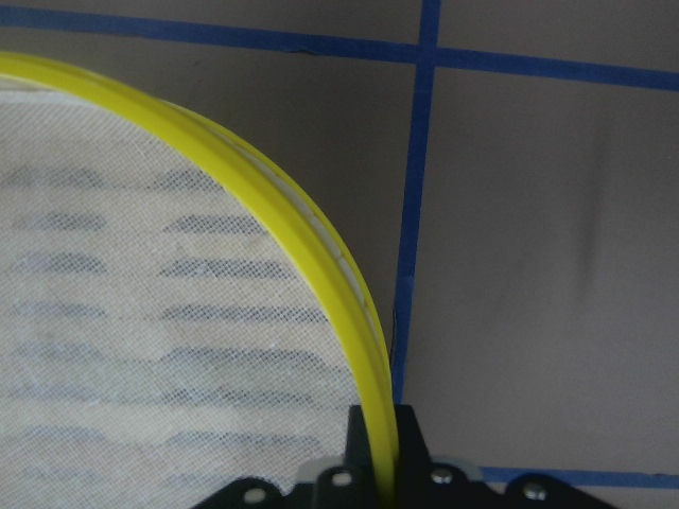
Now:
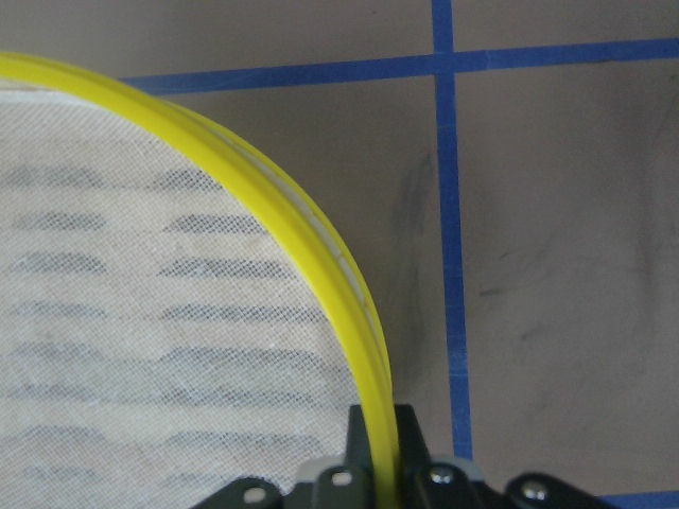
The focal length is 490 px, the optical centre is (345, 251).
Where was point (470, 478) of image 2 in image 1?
on the gripper
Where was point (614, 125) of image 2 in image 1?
hidden
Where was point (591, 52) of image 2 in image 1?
[116, 25]
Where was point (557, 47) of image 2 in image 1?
[82, 15]
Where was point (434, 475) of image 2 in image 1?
on the gripper
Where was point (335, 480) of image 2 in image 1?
on the gripper
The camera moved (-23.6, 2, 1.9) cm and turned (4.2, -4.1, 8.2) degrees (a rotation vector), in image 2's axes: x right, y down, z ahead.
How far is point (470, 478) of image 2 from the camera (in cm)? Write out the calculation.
In image 1: it moves with the camera, so can't triangulate
Estimated depth ≈ 11.6 cm
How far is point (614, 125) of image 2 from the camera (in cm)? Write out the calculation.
In image 1: hidden, so can't triangulate
Estimated depth ≈ 24.8 cm
